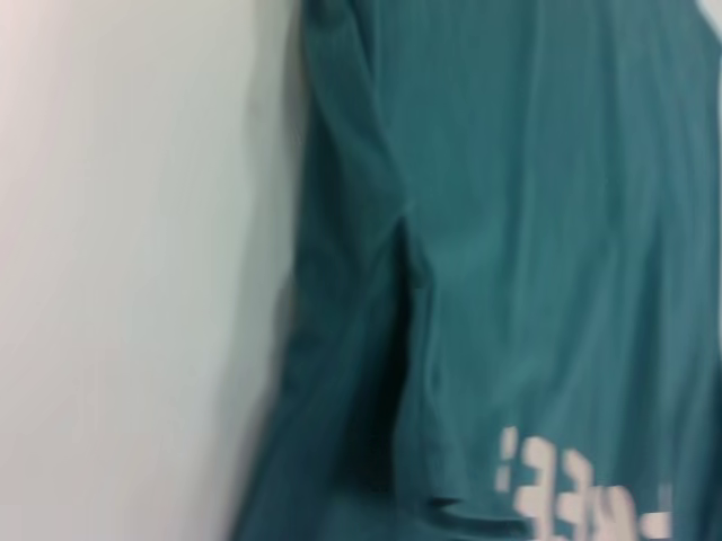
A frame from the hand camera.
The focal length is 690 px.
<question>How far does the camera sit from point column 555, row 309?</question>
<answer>About 33 centimetres</answer>
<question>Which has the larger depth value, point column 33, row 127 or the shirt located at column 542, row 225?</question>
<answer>The shirt located at column 542, row 225</answer>
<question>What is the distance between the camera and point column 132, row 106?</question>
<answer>About 17 centimetres</answer>
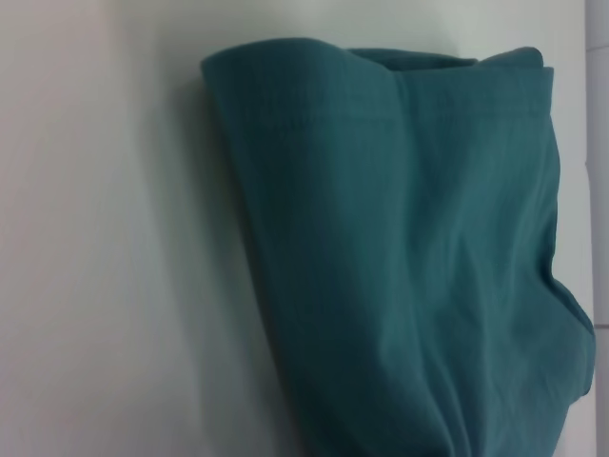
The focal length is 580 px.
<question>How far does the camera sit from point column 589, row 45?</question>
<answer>About 80 centimetres</answer>
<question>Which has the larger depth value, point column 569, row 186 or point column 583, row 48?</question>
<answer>Point column 583, row 48</answer>
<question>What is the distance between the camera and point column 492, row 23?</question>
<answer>About 43 centimetres</answer>
